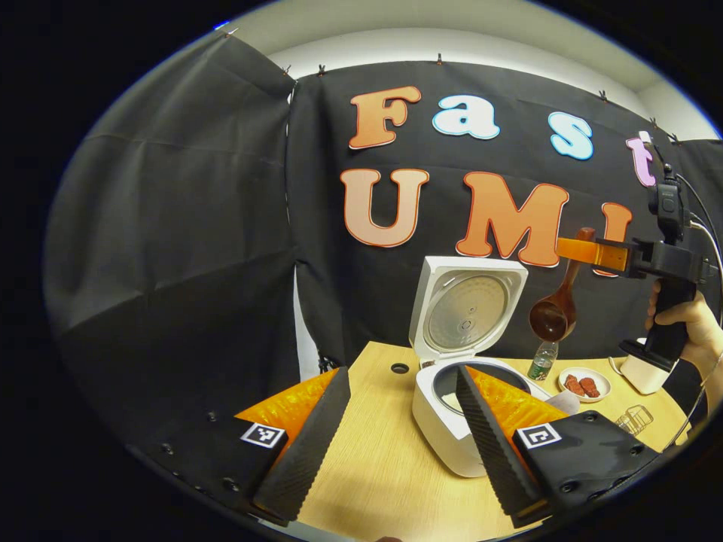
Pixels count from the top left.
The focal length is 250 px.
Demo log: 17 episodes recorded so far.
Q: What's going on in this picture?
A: A gripper camera looks over a wooden table with an open white rice cooker, a plate of food and a bottle, while a hand at the right works a second gripper holding a brown ladle in front of a black curtain with big letters on it.
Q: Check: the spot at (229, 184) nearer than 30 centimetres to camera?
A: nope
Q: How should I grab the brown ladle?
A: Grip it firmly by the handle and keep the bowl clear of anything around it.
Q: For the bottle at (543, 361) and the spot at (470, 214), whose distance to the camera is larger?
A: spot at (470, 214)
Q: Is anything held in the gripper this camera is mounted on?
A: No, its jaws are open with nothing between them.
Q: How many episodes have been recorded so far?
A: 17 episodes have been recorded so far.
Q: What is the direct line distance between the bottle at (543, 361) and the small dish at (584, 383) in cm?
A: 23.8
